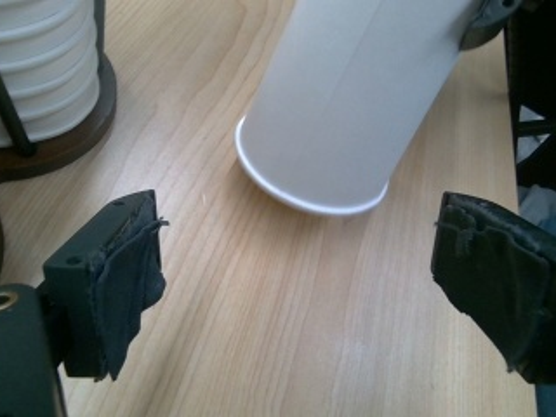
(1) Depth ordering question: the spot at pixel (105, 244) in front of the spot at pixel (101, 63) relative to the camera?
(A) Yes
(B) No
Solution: A
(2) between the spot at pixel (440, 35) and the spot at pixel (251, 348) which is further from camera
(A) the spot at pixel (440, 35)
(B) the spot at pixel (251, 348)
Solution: B
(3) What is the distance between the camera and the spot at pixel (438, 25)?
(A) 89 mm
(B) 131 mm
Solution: B
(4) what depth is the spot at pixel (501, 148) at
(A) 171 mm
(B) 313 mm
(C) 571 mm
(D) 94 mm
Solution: B
